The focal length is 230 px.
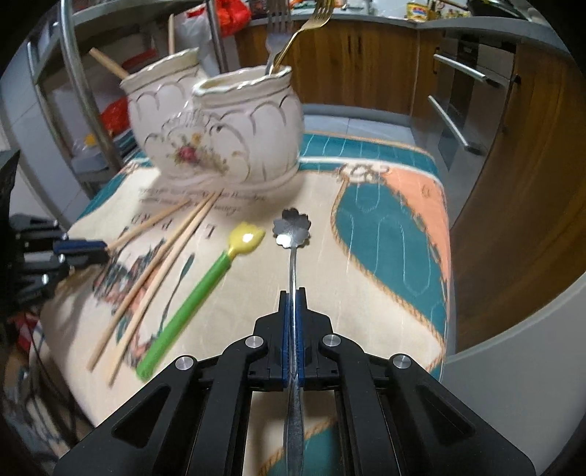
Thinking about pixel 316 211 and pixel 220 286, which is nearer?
pixel 220 286

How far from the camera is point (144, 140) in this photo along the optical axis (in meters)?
0.16

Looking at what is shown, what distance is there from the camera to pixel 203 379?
64 mm

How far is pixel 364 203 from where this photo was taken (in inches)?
6.85

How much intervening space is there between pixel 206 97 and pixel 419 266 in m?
0.19

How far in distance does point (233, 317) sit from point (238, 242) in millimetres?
54

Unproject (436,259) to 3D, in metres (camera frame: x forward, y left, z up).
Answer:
(0.135, -0.100, -0.012)

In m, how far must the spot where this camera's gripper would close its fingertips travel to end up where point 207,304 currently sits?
0.06

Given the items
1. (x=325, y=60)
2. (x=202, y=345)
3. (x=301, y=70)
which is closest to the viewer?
(x=202, y=345)

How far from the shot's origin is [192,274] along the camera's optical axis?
149 millimetres

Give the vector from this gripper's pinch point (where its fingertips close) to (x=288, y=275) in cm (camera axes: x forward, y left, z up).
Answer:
(1.3, 0.5, 1.5)

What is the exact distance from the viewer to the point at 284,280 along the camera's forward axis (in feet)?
0.46

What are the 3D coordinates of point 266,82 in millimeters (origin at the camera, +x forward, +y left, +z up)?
(123, 18, 107)

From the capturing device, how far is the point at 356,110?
1.33 m

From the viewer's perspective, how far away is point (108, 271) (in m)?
0.15

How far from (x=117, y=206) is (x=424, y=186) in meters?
0.34

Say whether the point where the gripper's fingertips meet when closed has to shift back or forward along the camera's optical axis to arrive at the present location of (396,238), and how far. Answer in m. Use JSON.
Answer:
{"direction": "forward", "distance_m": 0.020}

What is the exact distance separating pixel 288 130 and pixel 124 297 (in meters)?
0.18

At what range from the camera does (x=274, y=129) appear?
14.8cm

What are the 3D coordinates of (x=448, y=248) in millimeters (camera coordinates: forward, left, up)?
(145, -120, -5)

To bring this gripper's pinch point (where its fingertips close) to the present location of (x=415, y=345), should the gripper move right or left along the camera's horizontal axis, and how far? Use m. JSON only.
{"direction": "right", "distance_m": 0.067}

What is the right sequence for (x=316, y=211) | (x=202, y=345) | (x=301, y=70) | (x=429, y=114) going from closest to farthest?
(x=202, y=345) → (x=316, y=211) → (x=429, y=114) → (x=301, y=70)

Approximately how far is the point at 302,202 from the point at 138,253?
15.1 cm

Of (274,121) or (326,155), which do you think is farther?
(326,155)

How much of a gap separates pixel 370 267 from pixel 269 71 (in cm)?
17.3

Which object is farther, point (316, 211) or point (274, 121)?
point (316, 211)

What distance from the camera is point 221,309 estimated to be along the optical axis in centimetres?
13.1
